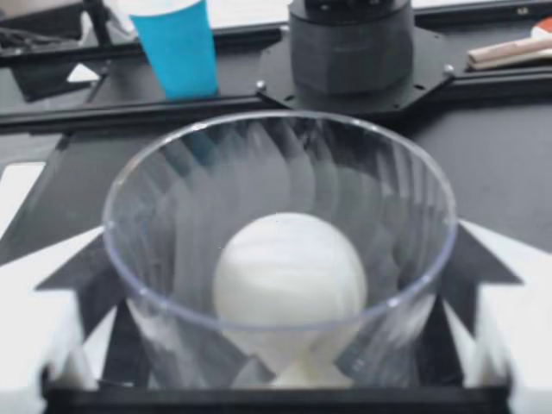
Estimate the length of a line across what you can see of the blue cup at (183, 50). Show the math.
Real span ≈ 7.2 cm
Opposite edges: (148, 59), (213, 44)
Apparent span = √((213 − 148)² + (59 − 44)²) = 67 px
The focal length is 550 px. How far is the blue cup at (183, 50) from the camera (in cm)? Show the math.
Distance from the camera = focal length × real span / apparent span = 550 × 7.2 / 67 = 59.1 cm
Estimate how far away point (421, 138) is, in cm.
51.7
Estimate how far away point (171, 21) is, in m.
0.542
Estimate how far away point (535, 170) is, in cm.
46.0
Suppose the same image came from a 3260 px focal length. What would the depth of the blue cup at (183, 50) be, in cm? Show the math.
Distance from the camera = focal length × real span / apparent span = 3260 × 7.2 / 67 = 350.3 cm
